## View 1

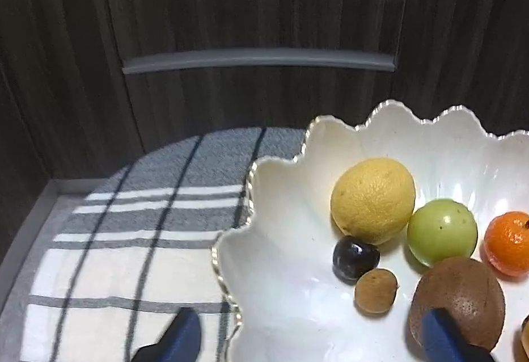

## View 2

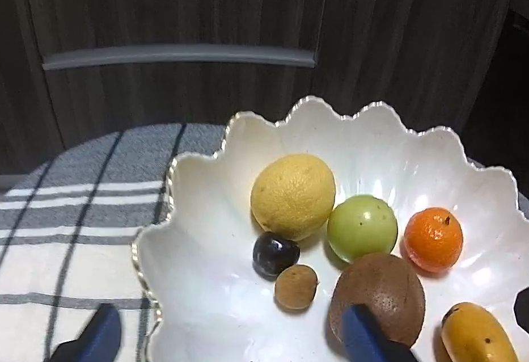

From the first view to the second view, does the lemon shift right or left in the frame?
left
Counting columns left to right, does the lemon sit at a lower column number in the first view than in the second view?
no
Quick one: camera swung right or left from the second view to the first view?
left
